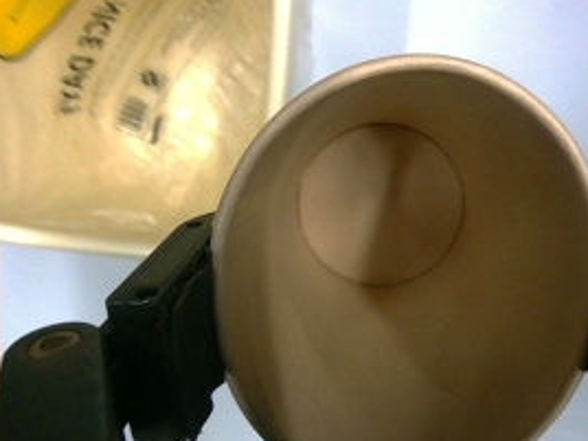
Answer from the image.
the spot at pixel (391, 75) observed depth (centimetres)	7
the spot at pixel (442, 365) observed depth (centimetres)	11
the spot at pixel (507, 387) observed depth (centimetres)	9
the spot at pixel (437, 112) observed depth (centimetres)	10
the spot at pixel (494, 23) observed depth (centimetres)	31
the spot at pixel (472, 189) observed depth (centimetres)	13
